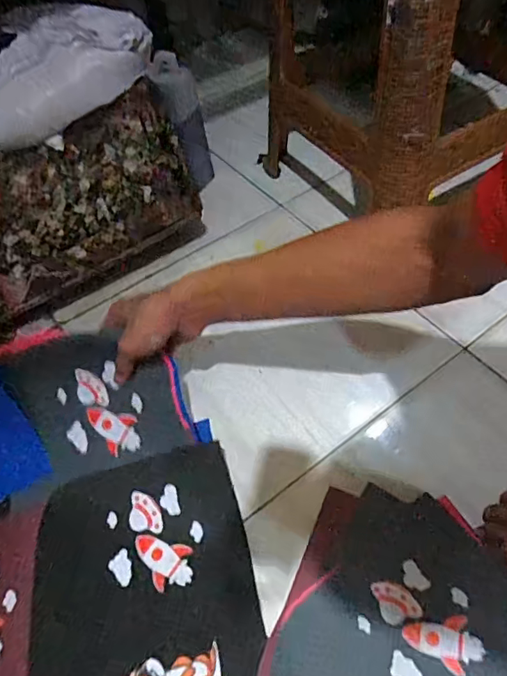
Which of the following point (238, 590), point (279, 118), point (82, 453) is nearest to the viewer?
point (238, 590)

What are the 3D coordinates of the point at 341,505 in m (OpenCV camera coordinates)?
(0.093, 0.174, 0.515)

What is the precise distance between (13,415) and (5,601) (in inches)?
7.93

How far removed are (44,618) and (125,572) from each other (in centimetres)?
8.4

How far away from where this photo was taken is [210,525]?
1.807 feet

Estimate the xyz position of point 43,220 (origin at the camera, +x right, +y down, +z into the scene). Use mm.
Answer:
(-264, -149, 686)

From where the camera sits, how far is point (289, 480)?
0.572 m

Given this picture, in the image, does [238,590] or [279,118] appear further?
[279,118]

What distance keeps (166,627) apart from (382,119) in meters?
0.616

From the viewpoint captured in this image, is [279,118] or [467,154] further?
[279,118]

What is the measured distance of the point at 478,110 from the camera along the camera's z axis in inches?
23.41

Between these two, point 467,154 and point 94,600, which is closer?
point 94,600

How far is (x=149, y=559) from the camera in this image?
0.538 m

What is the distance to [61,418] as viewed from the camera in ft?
2.003

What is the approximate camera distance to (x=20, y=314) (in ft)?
2.476

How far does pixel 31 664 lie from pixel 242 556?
0.216 metres

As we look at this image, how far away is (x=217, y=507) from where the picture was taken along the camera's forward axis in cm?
56.0

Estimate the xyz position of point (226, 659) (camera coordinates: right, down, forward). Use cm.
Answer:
(-2.2, 30.2, 47.5)

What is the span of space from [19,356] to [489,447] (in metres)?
0.570

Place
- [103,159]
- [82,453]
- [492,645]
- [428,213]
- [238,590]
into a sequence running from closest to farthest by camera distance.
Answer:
1. [428,213]
2. [492,645]
3. [238,590]
4. [82,453]
5. [103,159]

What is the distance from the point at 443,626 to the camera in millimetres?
460

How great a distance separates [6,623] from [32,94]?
55.9cm

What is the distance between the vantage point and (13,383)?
25.23 inches
